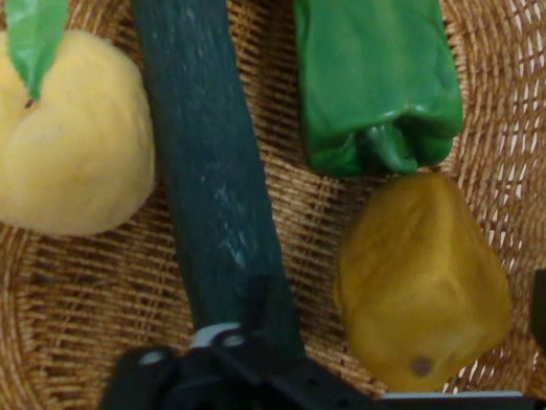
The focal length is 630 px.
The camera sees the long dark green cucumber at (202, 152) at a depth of 22.9 cm.
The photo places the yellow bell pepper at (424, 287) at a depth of 21.0 cm.
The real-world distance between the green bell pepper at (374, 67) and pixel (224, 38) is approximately 5.8 cm.
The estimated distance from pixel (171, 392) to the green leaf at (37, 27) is 15.3 cm.
